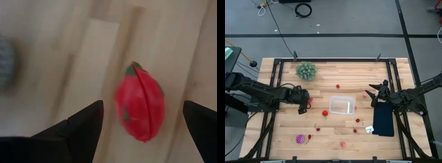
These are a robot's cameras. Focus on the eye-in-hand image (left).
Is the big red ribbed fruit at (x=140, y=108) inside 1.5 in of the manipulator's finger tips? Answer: yes
